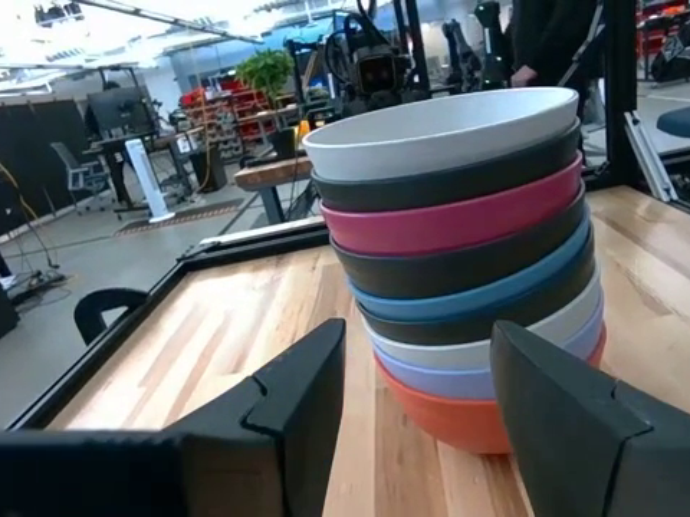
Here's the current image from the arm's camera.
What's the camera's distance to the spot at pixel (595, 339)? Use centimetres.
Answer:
25.3
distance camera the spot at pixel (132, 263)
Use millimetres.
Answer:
4162
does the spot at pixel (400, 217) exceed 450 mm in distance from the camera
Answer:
No.
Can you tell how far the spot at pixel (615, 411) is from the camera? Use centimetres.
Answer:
6.1
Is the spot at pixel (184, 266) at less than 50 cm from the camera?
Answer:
No.
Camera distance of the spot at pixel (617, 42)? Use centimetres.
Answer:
63.2
